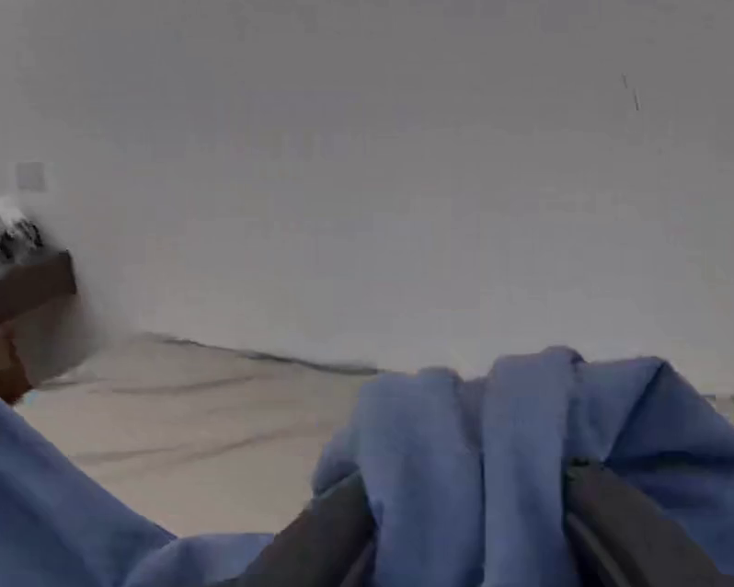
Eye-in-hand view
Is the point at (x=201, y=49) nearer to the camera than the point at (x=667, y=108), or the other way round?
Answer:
the point at (x=667, y=108)
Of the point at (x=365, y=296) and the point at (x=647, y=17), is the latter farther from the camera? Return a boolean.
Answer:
false
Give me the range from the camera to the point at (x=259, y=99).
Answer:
44.6 inches
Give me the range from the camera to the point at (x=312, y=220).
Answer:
46.5 inches
